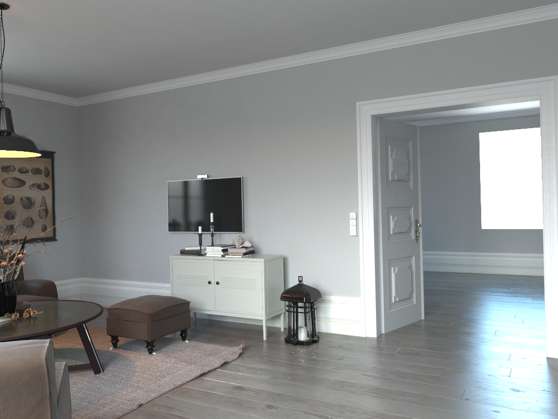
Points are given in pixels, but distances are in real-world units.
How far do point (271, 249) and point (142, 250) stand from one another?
6.05ft

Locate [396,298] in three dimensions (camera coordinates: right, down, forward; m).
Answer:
(1.17, 0.91, 4.78)

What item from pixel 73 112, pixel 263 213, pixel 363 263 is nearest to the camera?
pixel 363 263

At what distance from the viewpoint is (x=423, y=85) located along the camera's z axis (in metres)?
4.27

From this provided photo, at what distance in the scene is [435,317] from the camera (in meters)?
5.23

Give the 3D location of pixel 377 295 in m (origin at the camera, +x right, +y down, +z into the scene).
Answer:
(0.92, 0.84, 4.54)

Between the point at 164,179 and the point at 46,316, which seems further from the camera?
the point at 164,179

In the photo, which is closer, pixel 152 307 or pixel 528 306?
pixel 152 307

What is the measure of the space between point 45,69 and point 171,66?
1.31 m

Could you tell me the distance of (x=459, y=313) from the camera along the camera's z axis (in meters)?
5.38

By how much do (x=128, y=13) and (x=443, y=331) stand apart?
393cm

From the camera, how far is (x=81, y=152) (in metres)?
6.48

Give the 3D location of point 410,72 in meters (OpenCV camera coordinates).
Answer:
(1.17, -1.20, 4.33)

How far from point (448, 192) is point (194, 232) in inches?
201

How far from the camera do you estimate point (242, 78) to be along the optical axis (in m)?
5.21

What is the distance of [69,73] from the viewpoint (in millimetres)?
5244

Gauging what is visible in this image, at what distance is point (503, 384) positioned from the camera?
3258mm

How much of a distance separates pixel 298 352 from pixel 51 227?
3753 mm

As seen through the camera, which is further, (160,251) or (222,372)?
(160,251)

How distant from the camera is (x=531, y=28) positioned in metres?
3.86

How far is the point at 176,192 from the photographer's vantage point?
5624mm

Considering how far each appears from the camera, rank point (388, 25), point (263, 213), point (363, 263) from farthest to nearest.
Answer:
point (263, 213) → point (363, 263) → point (388, 25)

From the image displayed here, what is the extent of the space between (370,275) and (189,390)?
2.00m
